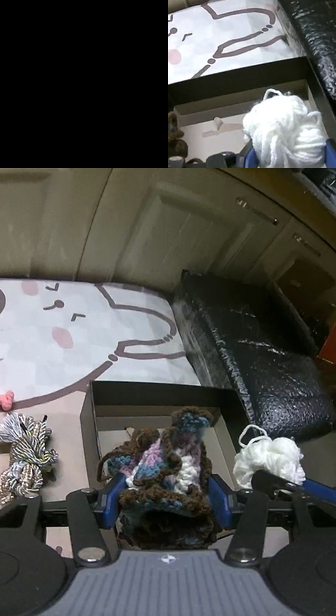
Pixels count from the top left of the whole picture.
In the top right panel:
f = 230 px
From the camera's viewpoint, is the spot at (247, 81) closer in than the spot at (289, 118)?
No.

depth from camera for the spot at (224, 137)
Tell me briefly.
The spot at (224, 137) sits about 30.8cm away.

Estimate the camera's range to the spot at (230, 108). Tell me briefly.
33.3cm from the camera.

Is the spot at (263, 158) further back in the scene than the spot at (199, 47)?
No.

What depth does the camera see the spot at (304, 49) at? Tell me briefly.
Its depth is about 30.6cm.

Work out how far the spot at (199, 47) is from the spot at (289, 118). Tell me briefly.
33.5cm

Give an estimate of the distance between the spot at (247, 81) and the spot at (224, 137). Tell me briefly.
Straight line: 8.0cm.

